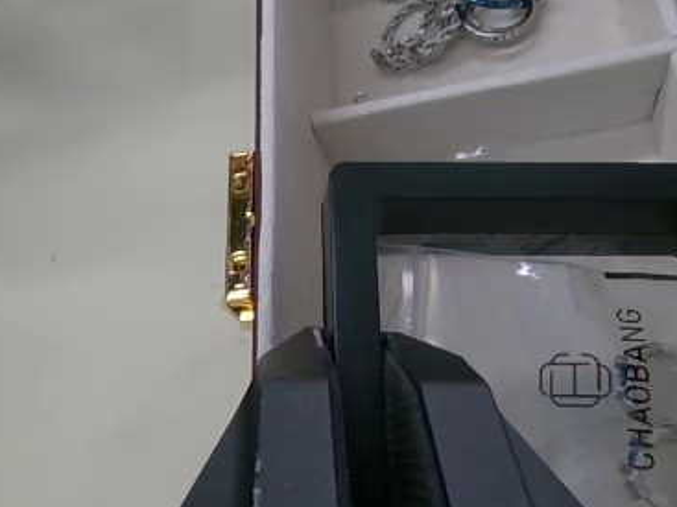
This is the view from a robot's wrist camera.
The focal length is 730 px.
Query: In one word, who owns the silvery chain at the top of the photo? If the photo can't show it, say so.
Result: Unknown
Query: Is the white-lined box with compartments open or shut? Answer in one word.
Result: Open
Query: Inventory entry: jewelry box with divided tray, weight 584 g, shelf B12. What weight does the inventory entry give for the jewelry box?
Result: 584 g
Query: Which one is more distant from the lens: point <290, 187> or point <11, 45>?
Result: point <11, 45>
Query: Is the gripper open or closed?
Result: The gripper is closed on the edge of the black frame.
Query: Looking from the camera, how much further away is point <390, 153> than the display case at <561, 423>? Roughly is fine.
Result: 3 inches
